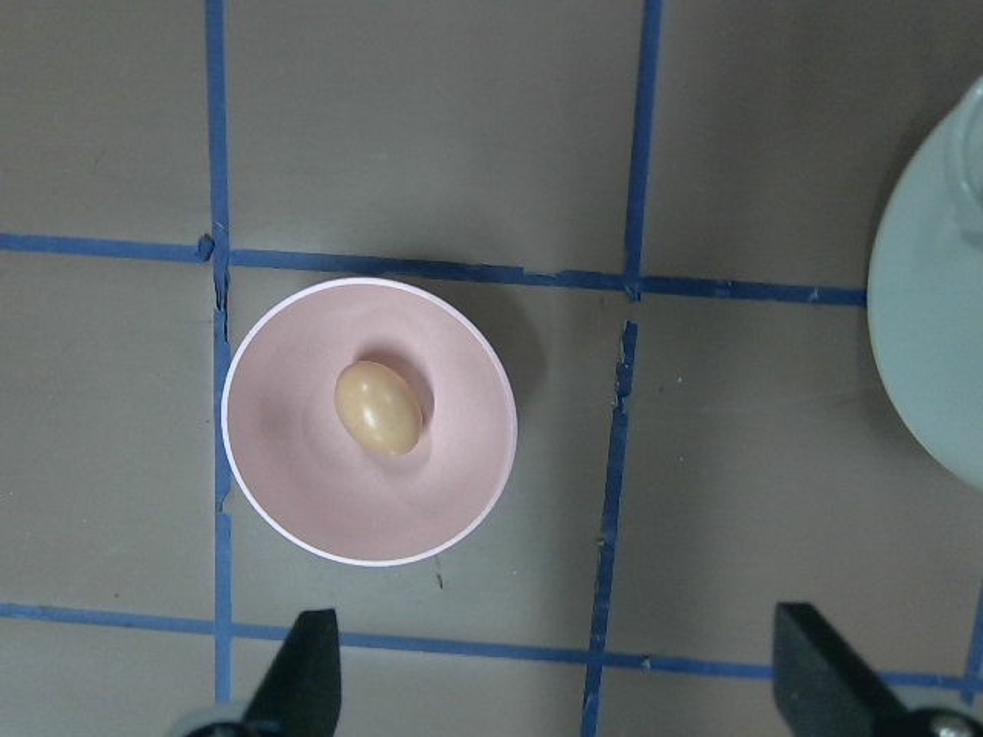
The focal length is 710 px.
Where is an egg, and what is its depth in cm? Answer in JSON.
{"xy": [377, 406], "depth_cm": 38.3}
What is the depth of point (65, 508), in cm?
42.9
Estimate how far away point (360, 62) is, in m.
0.380
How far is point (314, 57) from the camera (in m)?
0.381
